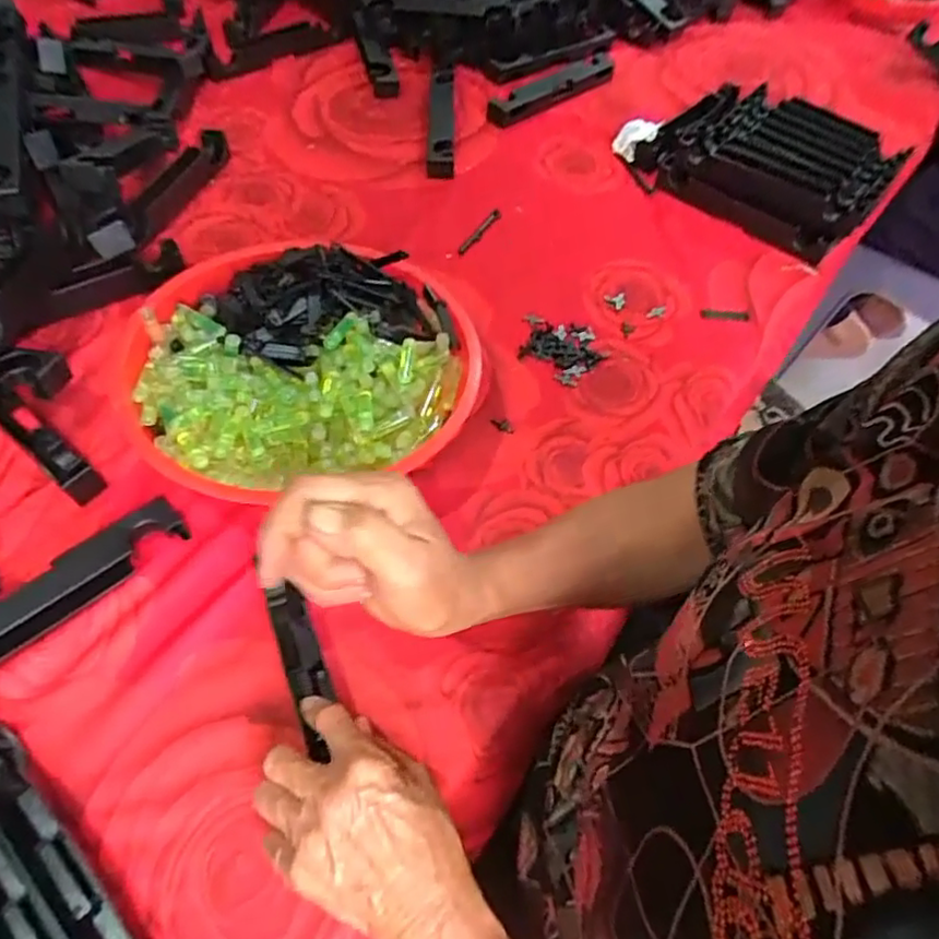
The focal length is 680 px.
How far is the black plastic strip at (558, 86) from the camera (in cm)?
83.4
